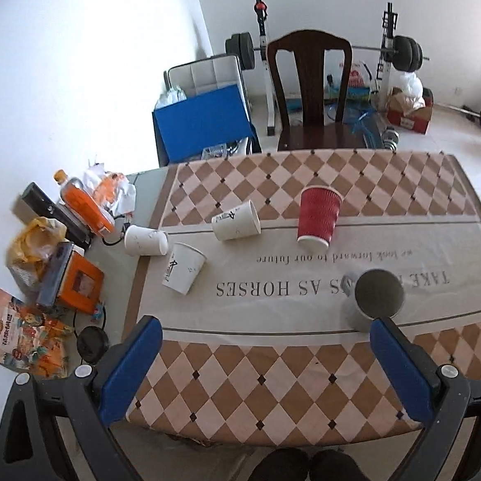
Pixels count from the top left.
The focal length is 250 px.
Query: If the bottle seen at (101, 223) and the mug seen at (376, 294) swapped places, which way would the mug have to move across the image, right or left?
Result: left
Query: By the rule that equal-sized things look smaller with distance, which of two equal-sized objects at these positions would seem largest, the mug or the bottle seen at (101, 223)?
Result: the mug
Query: For someone standing across from the camera and looking straight back at it, is the white cup seen at (185, 262) to the right or left of the mug?
Result: right
Query: If the mug and the bottle seen at (101, 223) were slid sideways until both sat on one line of sight from the camera, which would block the view of the other, the mug or the bottle seen at (101, 223)?
Result: the mug
Query: Suppose something hits the bottle seen at (101, 223) on the side opposite the red cup seen at (320, 202). Does the bottle seen at (101, 223) move left or right in the image?
Result: right
Query: Suppose the gripper picks items starting from the bottom of the frame and working up. Which of the mug or the red cup seen at (320, 202) does it pick first?
Result: the mug
